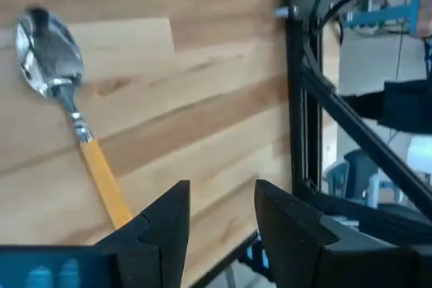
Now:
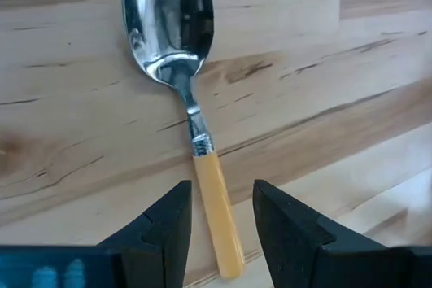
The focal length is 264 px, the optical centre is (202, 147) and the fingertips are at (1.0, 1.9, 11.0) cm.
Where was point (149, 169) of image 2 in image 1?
[49, 155]
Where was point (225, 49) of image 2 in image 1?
[95, 74]
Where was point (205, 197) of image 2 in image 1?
[92, 172]
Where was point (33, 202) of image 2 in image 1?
out of view
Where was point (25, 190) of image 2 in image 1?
out of view
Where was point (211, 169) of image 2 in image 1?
[95, 154]
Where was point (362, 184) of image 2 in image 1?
[218, 158]
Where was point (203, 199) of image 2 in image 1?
[93, 175]
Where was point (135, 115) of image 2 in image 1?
[34, 120]
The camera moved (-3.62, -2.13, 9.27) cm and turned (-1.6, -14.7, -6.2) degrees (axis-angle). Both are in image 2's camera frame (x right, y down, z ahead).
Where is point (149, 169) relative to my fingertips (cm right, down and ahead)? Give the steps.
Match in image 1: (49, 155)
Lens distortion: small
Corrected for the turn = (49, 155) rotated by (1.6, 14.7, 6.2) degrees = (130, 136)
Disparity in y = 136 - 169 = -33 px
Pixels from centre = 136 - 147 = -11 px
Depth = (focal length × move down - pixels from centre × move ahead) / disparity = (264 × (-2.13) - (-11) × 9.27) / (-33) = (-562.32 - (-101.97)) / (-33) = -460.35 / (-33) = 14.0 cm
Right of the camera = (x - centre x) × depth / focal length = (149 - 202) × 14.0 / 264 = -2.8 cm
Down from the camera = (y - centre y) × depth / focal length = (169 - 147) × 14.0 / 264 = 1.2 cm
From the fingertips = (right, down, depth) - fingertips = (-2.8, 1.2, 14.0) - (1.0, 1.9, 11.0) = (-3.8, -0.7, 3.0) cm
Would the fingertips close on that exact spot? no
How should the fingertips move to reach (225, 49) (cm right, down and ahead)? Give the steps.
Match in image 1: (95, 74)
Lens distortion: small
Corrected for the turn = (95, 74) rotated by (1.6, 14.7, 6.2) degrees = (175, 64)
Disparity in x = 175 - 225 = -50 px
Pixels from centre = 175 - 202 = -27 px
Depth = (focal length × move right - pixels from centre × move ahead) / disparity = (264 × (-3.62) - (-27) × 9.27) / (-50) = (-955.68 - (-250.29)) / (-50) = -705.39 / (-50) = 14.1 cm
Right of the camera = (x - centre x) × depth / focal length = (225 - 202) × 14.1 / 264 = 1.2 cm
Down from the camera = (y - centre y) × depth / focal length = (49 - 147) × 14.1 / 264 = -5.2 cm
From the fingertips = (right, down, depth) - fingertips = (1.2, -5.2, 14.1) - (1.0, 1.9, 11.0) = (0.2, -7.1, 3.1) cm
Would the fingertips close on that exact spot? no
